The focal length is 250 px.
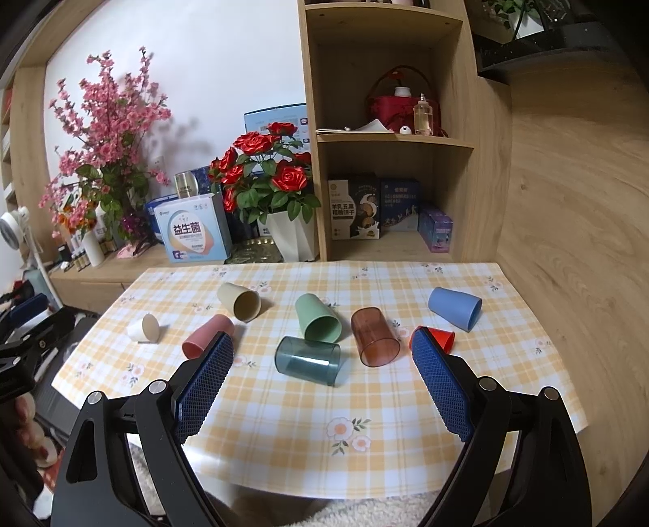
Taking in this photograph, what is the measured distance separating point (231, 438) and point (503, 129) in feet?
2.913

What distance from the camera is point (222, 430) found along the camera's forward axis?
30.3 centimetres

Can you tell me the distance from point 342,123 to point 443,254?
578 millimetres

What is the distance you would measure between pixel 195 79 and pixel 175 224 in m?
0.656

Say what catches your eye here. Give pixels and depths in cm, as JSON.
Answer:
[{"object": "small white cup", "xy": [144, 328], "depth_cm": 43.8}, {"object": "teal cup", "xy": [306, 359], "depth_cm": 35.7}]

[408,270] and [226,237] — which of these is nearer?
[408,270]

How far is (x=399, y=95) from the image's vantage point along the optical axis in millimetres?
637

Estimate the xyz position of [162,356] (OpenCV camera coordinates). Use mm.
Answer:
(-336, 186, 434)

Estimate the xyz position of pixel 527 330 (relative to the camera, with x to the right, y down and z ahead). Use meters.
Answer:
(0.455, 0.136, 0.399)

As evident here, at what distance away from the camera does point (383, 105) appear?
2.135ft

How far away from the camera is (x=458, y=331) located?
0.441m

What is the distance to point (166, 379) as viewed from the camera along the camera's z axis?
1.259 ft

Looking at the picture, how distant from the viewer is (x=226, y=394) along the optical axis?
0.364m

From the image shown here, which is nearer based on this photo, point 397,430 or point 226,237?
point 397,430

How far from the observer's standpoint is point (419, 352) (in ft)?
0.345

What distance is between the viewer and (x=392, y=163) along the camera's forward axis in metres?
0.864

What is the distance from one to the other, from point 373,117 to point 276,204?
1.494 feet

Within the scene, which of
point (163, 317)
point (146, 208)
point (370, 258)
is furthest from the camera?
point (146, 208)
